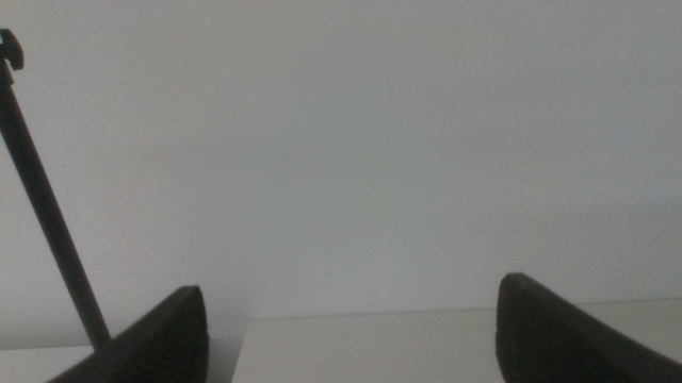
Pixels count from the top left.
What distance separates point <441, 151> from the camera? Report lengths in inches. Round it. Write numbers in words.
twenty-five inches
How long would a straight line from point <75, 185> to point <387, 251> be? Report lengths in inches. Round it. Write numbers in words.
seventeen inches
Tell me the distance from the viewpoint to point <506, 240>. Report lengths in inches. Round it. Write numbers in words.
twenty-eight inches
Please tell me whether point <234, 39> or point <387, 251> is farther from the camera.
point <387, 251>
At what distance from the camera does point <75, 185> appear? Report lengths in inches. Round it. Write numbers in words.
twenty-six inches
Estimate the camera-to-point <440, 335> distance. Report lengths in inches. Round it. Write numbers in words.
twenty-eight inches
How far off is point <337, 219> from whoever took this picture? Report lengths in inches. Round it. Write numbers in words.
twenty-seven inches
